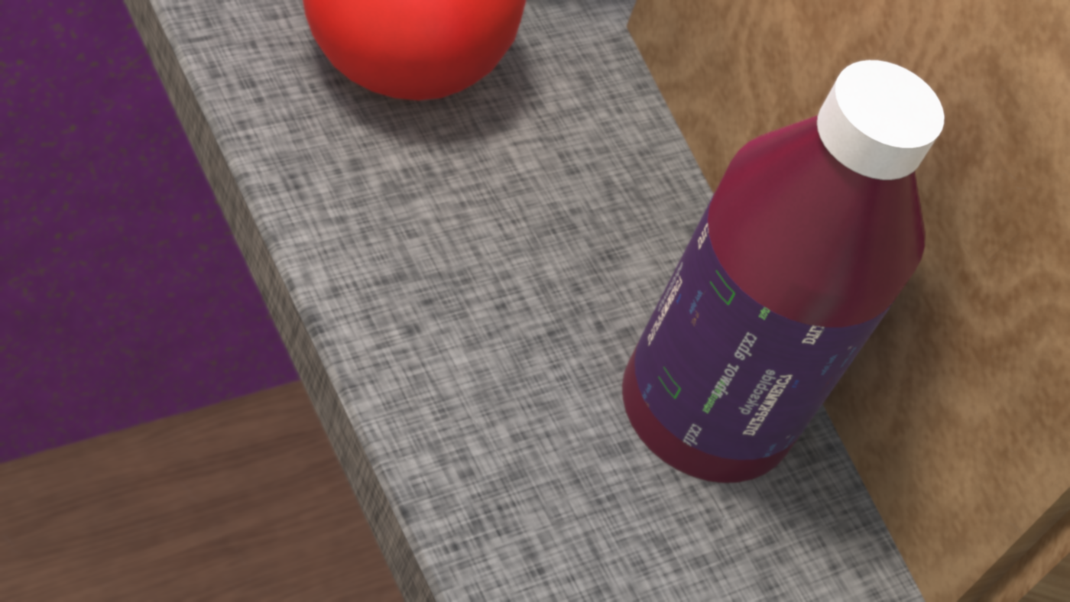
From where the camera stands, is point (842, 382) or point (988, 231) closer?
point (988, 231)

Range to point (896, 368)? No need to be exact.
531 millimetres

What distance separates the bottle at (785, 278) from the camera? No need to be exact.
464 millimetres

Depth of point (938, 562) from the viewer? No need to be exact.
528 millimetres

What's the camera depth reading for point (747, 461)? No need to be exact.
536 millimetres

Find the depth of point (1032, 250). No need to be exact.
464 millimetres

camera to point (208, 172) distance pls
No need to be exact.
597 millimetres

